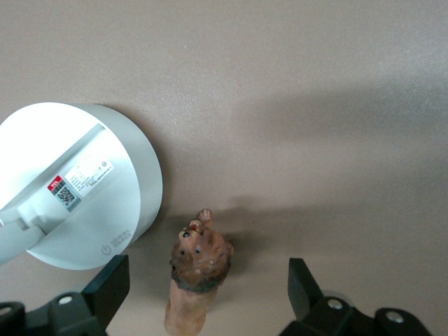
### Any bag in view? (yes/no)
no

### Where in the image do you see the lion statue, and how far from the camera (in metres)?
(200,264), 0.14 m

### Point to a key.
No key in view, so I can't say.

